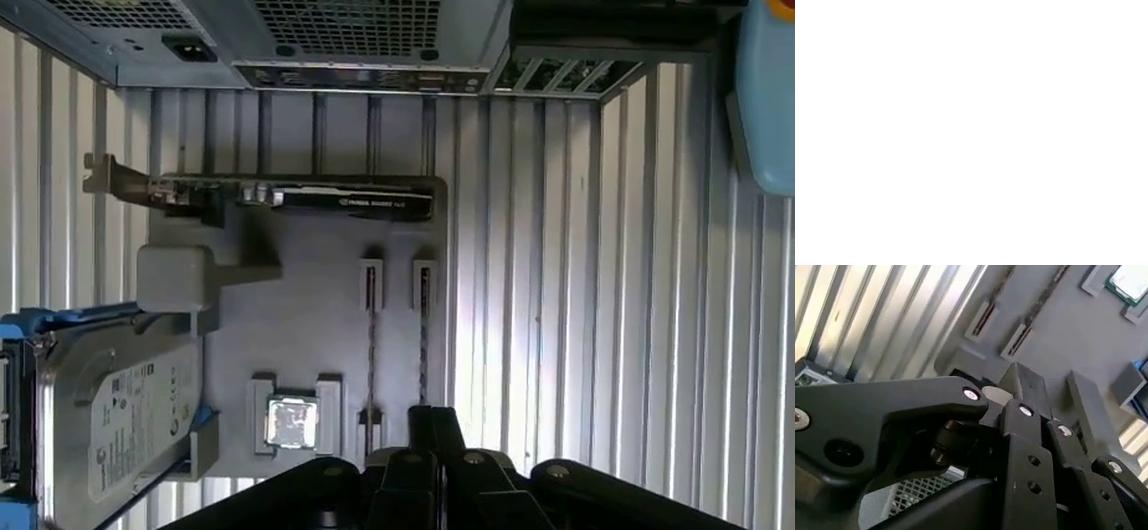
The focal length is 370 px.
> please estimate depth for the grey tray at (1083, 333)
In meters, please.
0.329
> i need the depth for the spot at pixel (1094, 320)
In meters, please.
0.322
> What distance is the spot at pixel (932, 281) from the camera at in meters?
0.325
> Depth reading at the spot at pixel (829, 467) in meters?
0.065
> Checking: how far is the spot at pixel (874, 324) from my camera right now in meters?
0.351
> What's the distance from my viewpoint to the spot at pixel (825, 460) in meters?
0.066
> Depth estimate for the spot at pixel (935, 523), please. In meters, please.
0.071
